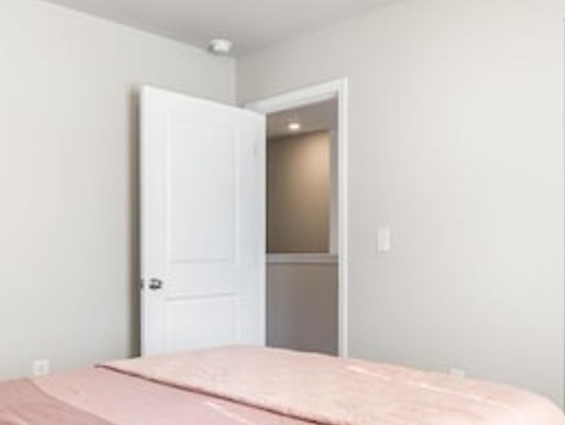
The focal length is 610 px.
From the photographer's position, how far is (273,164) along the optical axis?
6.79 m

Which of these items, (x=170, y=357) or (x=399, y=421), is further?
(x=170, y=357)

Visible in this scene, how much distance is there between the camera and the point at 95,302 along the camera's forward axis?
354 centimetres

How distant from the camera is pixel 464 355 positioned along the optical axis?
283 cm

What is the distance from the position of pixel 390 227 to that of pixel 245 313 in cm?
118

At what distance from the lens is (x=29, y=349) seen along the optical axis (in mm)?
3285

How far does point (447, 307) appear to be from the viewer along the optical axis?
9.61 ft

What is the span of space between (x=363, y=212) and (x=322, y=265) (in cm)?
182

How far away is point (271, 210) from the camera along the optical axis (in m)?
6.77

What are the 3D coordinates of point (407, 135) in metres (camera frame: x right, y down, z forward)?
(0.67, -0.40, 3.17)

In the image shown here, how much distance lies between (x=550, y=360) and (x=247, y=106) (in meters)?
2.56

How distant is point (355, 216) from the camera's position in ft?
11.2

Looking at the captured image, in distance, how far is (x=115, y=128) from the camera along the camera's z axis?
367 centimetres

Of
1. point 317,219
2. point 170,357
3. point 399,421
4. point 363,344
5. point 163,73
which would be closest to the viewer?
point 399,421

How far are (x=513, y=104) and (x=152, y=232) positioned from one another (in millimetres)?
2016

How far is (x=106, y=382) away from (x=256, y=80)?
2589 mm

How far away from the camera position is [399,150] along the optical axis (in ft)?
10.5

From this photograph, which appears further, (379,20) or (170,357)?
(379,20)

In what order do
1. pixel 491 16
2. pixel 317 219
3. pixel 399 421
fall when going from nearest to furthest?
pixel 399 421 → pixel 491 16 → pixel 317 219

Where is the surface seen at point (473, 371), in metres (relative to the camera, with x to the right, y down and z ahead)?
(0.92, 0.76, 2.78)

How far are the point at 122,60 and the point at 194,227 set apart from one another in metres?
1.06

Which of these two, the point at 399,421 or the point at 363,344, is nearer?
the point at 399,421

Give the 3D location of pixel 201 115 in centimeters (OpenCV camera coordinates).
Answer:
(-46, -56, 373)
